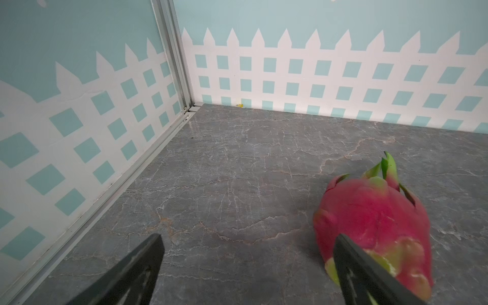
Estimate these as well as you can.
Query: Give the along-axis distance from the fingertip plane to the dragon fruit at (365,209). Reply in plain English.
Result: Looking down the gripper's axis, the fingertips are behind the dragon fruit by 38 millimetres.
Query: What is the lateral distance, with direction, from the gripper tips to the dragon fruit? Reply in plain English.
Result: Compared with the fingertips, the dragon fruit sits off to the side by 96 millimetres right.
